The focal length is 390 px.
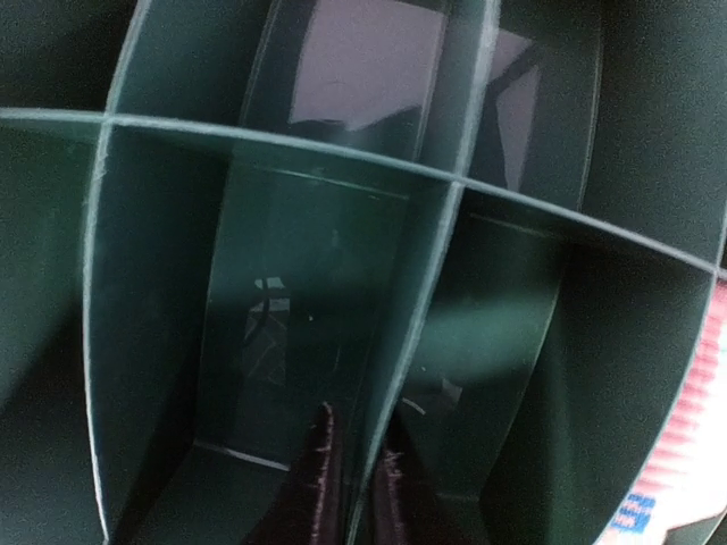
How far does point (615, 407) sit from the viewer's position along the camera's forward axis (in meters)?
0.078

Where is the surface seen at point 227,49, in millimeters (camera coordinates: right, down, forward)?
(-34, -61, 90)

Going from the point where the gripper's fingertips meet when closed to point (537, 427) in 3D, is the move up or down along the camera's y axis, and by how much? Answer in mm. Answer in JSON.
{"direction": "down", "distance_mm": 20}

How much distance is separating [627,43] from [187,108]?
0.426 feet

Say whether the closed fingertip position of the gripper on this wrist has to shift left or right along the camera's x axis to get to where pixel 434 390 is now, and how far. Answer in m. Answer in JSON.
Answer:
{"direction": "right", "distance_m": 0.027}

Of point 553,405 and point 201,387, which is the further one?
point 201,387

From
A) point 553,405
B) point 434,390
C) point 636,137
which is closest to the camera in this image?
point 636,137

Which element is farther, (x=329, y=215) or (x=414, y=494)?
(x=329, y=215)

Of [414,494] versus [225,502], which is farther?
[225,502]

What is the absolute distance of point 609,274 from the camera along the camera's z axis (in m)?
0.093

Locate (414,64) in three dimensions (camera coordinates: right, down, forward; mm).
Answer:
(19, -65, 109)

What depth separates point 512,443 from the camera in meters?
0.123

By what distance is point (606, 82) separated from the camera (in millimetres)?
101

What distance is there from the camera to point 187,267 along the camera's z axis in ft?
0.343

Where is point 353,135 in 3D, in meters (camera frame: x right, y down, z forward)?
(0.000, -0.042, 0.114)

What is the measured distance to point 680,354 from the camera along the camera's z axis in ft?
0.197

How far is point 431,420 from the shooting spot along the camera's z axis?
12.9cm

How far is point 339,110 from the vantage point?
11.3 cm

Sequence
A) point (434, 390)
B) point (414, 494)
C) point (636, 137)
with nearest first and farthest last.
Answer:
point (414, 494) < point (636, 137) < point (434, 390)

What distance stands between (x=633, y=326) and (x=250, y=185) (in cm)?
11.7

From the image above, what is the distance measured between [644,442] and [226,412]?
0.130 meters

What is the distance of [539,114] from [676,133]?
48 millimetres

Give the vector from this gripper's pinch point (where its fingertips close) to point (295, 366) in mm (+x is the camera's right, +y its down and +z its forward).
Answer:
(-20, 1, 46)

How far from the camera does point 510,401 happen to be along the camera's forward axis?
0.127 meters

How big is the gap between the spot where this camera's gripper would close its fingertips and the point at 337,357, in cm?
4.5

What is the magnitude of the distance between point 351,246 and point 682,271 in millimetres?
91
